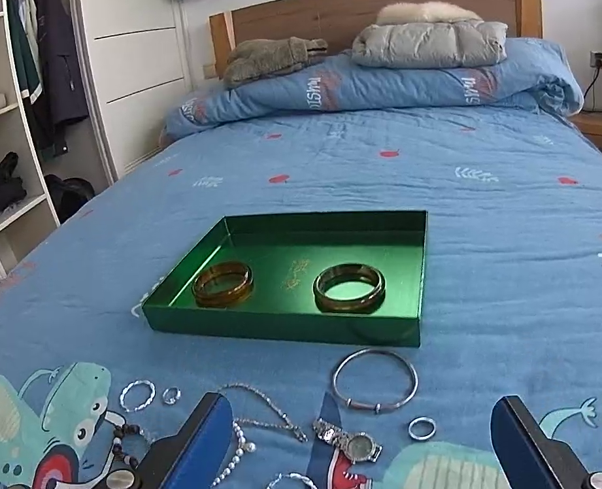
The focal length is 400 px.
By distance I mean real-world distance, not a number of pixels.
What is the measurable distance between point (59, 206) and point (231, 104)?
2.722 feet

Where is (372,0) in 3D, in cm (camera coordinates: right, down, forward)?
(27.7, -111.4, 156.8)

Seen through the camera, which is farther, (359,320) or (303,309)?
(303,309)

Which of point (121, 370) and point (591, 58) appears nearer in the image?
point (121, 370)

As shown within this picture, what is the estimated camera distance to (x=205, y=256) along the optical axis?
547 millimetres

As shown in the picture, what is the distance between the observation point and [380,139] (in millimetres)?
985

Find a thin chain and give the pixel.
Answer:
(287, 422)

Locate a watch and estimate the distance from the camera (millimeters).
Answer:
(353, 441), 266 millimeters

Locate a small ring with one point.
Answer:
(423, 428)

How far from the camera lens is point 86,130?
5.032 ft

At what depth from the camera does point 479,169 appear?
0.721 meters

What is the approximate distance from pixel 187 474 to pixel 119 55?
1.904 meters

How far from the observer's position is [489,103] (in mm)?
1223

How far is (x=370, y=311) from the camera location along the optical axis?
1.295ft

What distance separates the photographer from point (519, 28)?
1.397 m

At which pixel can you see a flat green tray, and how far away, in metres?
[287, 325], 0.368 metres

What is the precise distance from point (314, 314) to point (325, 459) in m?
0.131

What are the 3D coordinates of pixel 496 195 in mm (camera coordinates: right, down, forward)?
(317, -87, 604)

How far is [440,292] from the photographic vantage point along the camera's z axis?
40.3cm

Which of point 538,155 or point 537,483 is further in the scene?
point 538,155

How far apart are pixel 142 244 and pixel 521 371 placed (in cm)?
60.2

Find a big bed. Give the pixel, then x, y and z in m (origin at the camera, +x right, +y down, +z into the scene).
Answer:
(516,250), at (0.263, 0.003, 0.445)

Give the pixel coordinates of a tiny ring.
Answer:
[170,395]
